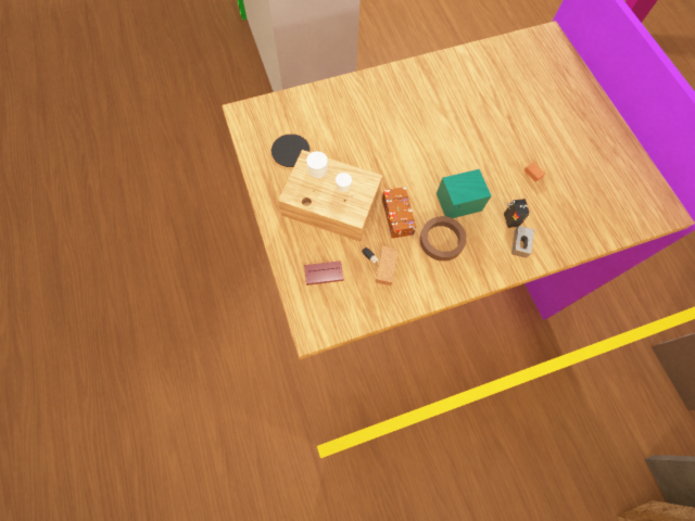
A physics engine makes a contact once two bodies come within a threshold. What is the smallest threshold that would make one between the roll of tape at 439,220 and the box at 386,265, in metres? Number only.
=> 0.059
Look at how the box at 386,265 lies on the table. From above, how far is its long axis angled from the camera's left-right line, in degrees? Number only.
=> 78
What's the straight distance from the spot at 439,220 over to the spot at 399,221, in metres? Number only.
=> 0.100
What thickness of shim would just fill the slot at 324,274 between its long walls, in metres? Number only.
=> 0.023
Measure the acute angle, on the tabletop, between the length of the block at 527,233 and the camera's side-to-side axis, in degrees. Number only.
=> 75
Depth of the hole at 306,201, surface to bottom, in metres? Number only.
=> 0.023
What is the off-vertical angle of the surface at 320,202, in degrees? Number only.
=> 90
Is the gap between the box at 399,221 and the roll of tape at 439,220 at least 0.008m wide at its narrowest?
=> yes
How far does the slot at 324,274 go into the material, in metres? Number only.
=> 0.005
